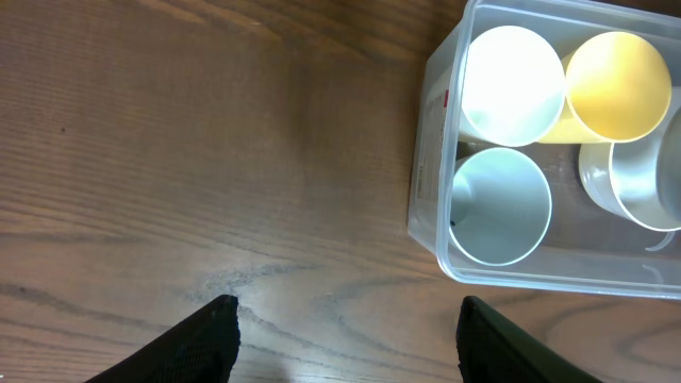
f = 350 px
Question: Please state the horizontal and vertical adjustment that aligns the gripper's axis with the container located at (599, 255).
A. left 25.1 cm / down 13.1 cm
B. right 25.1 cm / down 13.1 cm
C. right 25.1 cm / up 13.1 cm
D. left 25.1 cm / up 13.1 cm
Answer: B

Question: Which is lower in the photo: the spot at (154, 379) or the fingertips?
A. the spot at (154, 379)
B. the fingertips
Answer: A

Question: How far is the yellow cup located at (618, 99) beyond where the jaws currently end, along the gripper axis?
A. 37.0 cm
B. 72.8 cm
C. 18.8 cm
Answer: C

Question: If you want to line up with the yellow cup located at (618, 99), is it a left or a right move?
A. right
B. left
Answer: A

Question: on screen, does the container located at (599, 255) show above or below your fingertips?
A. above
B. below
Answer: A

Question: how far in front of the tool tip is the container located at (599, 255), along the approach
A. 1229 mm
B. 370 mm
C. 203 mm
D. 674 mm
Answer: C

